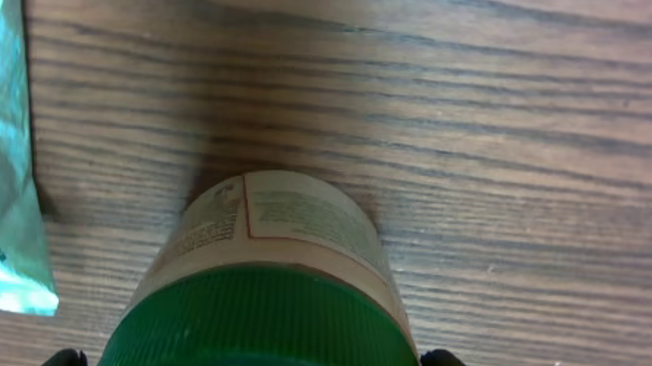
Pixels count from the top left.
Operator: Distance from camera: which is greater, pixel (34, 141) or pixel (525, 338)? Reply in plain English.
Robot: Pixel (525, 338) is the more distant one.
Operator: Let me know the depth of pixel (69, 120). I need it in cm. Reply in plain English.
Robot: About 13.6 cm from the camera.
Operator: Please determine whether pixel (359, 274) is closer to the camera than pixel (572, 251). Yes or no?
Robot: yes
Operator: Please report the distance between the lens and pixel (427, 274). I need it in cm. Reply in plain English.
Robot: Approximately 15.8 cm.
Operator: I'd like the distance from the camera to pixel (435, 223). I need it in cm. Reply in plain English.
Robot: About 15.2 cm from the camera.
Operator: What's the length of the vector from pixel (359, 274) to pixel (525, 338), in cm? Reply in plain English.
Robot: They're about 10.0 cm apart.
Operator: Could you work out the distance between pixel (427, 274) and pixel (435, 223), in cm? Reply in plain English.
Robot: Close to 1.8 cm.
